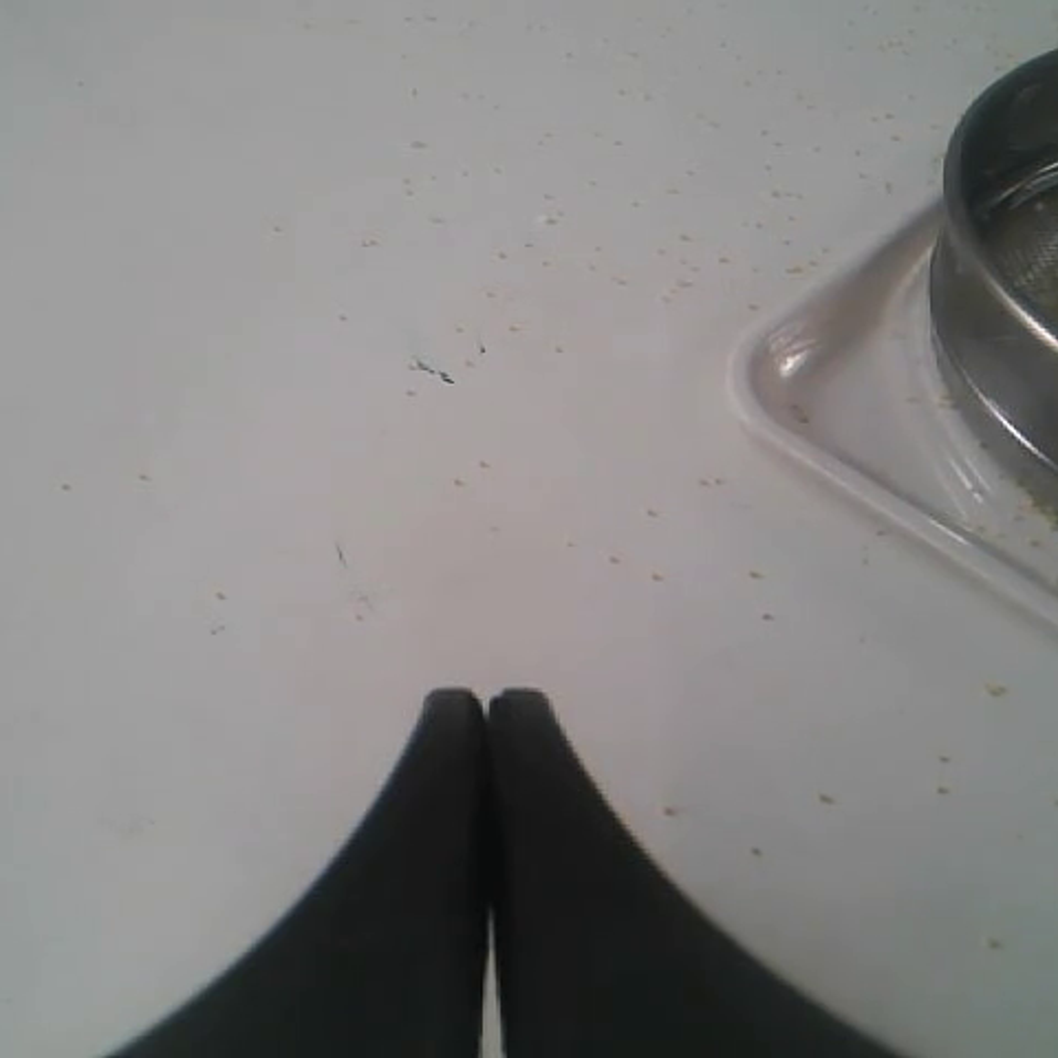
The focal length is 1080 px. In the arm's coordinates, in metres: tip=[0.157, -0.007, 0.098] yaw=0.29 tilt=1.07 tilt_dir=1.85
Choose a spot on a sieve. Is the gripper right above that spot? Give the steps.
Sieve: at (1052, 281)
Going straight down, the gripper lands at: (467, 1032)
Error right in the picture ≈ 0.171 m
Error up in the picture ≈ 0.199 m
Picture right, in the arm's axes = (cos(yaw), sin(yaw)) = (cos(0.29), sin(0.29)) = (0.958, 0.286)
Picture up, in the arm's axes = (-sin(yaw), cos(yaw)) = (-0.286, 0.958)
Move = error right × picture right + error up × picture up = 0.171 × (0.958, 0.286) + 0.199 × (-0.286, 0.958) = (0.107, 0.240) m
Target = tip + move = (0.157, -0.007) + (0.107, 0.240) = (0.264, 0.233) m
Length of the move = √(0.107² + 0.240²) = 0.263 m
Lined up (within 0.02 m)? 0.263 ≥ 0.02, so no
